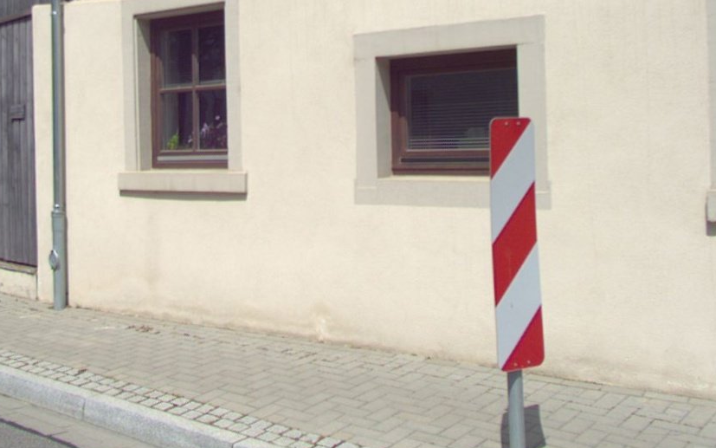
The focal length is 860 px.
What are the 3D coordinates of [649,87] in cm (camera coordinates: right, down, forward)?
(147, -70, 472)

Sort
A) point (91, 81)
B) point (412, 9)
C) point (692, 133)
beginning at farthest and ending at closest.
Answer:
point (91, 81), point (412, 9), point (692, 133)

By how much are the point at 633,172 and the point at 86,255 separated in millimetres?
4239

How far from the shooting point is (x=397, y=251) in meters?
5.45

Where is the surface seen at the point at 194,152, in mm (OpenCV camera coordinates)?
(-1274, -537, 6643)

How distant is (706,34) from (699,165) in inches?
24.8

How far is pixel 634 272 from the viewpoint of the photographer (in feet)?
15.6

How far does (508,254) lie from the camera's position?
511 cm

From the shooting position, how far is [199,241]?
629 cm

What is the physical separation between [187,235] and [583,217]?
287cm

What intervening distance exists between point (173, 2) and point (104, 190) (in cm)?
160

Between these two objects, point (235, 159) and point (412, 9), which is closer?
point (412, 9)

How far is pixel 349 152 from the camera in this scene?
18.3 feet

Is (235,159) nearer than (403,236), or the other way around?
(403,236)

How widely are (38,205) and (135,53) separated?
65.5 inches

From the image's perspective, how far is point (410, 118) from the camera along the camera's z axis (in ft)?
18.5

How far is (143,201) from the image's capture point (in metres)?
6.55

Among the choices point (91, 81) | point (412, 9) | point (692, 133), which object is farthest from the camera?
point (91, 81)

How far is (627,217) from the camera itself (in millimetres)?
4742

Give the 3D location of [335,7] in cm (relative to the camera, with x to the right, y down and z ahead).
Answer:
(-15, -136, 558)

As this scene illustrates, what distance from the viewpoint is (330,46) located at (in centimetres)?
562

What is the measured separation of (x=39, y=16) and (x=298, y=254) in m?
3.25

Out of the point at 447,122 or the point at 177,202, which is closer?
the point at 447,122
